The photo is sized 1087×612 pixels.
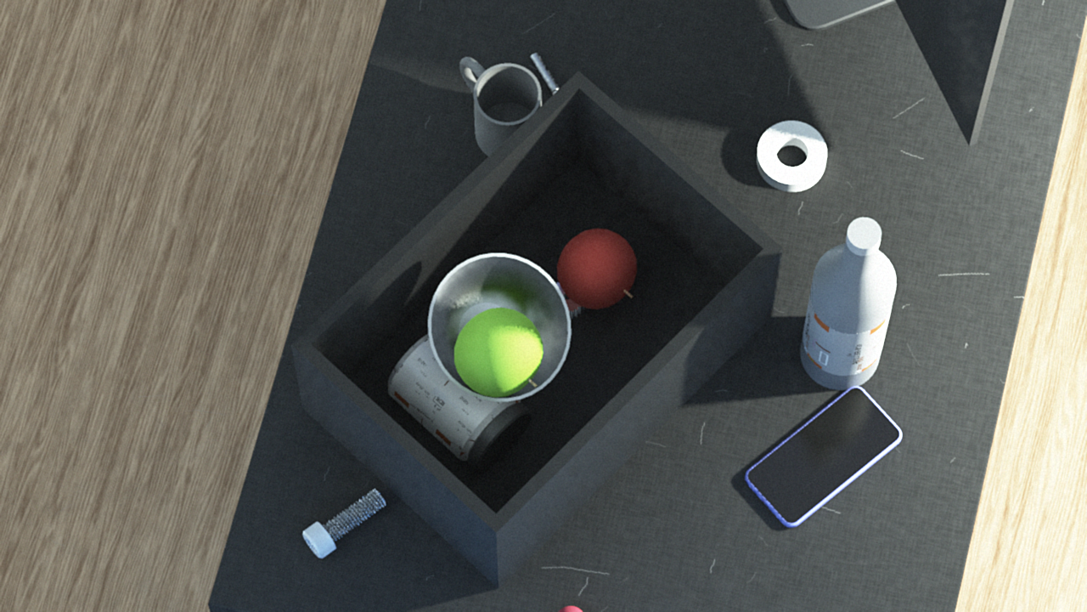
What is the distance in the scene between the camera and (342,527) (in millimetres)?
3544

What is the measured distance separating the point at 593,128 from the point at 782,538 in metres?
0.427

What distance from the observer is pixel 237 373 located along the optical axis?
4323 millimetres

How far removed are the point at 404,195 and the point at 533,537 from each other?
0.390m

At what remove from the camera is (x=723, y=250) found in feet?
11.720

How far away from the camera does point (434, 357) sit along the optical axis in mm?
3537

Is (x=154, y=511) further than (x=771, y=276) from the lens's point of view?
Yes

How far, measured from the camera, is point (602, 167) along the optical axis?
365.9 cm

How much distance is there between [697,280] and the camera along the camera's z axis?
3.653 m

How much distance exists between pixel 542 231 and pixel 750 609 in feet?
1.403

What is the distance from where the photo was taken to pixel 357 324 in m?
3.516

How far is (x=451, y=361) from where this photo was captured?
11.559 ft

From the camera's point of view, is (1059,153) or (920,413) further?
(1059,153)

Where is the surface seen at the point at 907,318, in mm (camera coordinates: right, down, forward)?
(350, 12, 3642)

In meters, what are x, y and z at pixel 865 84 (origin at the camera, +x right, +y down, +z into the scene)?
(0.318, -0.218, 3.731)

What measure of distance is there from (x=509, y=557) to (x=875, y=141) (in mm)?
575

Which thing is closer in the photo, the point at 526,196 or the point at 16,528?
the point at 526,196

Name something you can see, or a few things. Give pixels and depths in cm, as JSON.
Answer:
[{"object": "phone", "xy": [823, 456], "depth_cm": 358.2}, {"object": "jar", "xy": [456, 410], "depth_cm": 352.3}]
